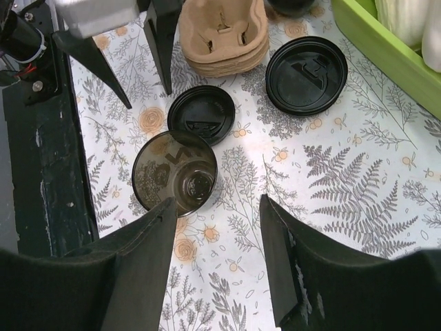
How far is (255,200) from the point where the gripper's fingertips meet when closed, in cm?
19.3

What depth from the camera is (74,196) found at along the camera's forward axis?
0.40 m

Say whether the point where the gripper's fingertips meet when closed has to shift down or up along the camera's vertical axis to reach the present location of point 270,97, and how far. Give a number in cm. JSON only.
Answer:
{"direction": "up", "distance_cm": 10.6}

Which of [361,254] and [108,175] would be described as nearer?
[361,254]

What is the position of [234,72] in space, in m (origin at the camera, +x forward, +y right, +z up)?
(0.330, 0.017, 0.118)

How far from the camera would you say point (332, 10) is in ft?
1.21

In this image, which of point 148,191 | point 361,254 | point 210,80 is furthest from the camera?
point 210,80

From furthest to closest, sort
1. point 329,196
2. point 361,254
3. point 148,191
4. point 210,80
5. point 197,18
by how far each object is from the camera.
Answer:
point 210,80 > point 197,18 > point 329,196 > point 148,191 > point 361,254

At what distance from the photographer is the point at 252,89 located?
36.9 centimetres

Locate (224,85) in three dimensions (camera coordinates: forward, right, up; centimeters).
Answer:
(37.9, 0.6, 11.7)

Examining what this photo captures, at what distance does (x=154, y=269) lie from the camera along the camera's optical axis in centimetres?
9.9

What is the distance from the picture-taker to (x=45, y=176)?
1.351 ft

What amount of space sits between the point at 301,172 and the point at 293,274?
26.4 centimetres

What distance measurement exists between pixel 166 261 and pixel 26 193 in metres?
0.40

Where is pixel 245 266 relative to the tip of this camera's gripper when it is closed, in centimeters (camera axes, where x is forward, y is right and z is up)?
(17.3, 3.0, -9.7)

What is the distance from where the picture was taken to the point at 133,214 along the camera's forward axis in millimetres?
366

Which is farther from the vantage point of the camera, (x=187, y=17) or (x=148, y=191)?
(x=187, y=17)

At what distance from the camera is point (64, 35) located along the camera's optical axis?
19.4cm

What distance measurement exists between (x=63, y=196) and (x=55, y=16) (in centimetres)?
33.2

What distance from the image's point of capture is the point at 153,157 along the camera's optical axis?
29.5cm

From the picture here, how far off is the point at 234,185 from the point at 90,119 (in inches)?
9.83

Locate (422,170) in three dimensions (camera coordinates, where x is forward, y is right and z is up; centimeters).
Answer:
(30.4, 22.9, -0.2)

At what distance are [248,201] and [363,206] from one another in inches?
5.22

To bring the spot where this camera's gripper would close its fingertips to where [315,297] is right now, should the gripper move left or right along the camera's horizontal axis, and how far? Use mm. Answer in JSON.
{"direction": "right", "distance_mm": 24}

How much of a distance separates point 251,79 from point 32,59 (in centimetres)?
37.1

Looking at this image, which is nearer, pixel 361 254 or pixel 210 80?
pixel 361 254

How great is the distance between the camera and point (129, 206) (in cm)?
37.0
